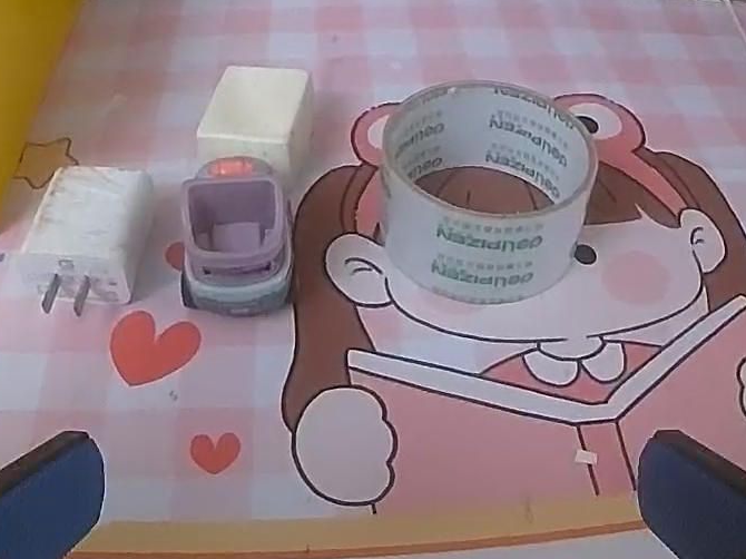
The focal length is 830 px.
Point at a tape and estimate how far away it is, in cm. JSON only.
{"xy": [464, 255], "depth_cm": 29.5}
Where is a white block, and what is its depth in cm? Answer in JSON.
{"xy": [261, 109], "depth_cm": 34.5}
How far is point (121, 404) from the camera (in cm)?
27.6
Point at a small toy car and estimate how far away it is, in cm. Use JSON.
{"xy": [236, 209], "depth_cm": 29.0}
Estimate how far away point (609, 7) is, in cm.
47.1
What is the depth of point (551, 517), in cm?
25.0
